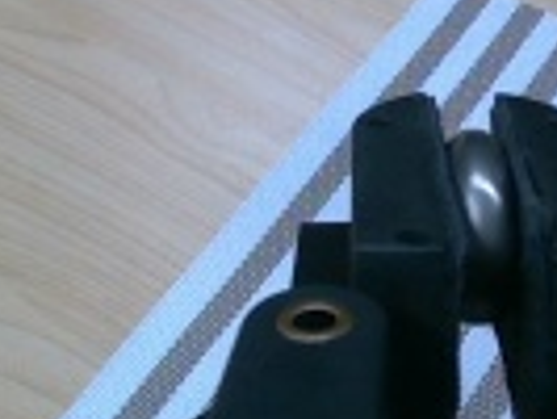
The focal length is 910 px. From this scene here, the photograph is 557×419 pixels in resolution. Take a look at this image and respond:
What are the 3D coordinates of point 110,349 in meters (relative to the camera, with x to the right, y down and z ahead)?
(-0.054, 0.046, 0.317)

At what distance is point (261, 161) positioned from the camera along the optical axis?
1.117ft

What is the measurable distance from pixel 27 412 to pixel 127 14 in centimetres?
16.7

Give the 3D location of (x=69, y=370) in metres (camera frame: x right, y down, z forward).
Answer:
(-0.067, 0.052, 0.317)

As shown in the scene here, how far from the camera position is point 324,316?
0.07m

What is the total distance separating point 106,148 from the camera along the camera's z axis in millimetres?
357

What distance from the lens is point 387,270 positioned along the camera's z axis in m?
0.08

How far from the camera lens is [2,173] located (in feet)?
1.19

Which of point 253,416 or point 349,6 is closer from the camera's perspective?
point 253,416

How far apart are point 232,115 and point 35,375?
0.375 feet

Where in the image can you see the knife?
(475,203)

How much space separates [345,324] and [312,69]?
0.29 meters

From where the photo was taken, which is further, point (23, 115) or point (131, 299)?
point (23, 115)

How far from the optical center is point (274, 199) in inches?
13.04

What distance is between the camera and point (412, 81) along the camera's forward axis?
0.34m

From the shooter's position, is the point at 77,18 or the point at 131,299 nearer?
the point at 131,299

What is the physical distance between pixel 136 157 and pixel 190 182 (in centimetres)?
2.6

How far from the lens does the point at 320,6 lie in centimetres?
37.0
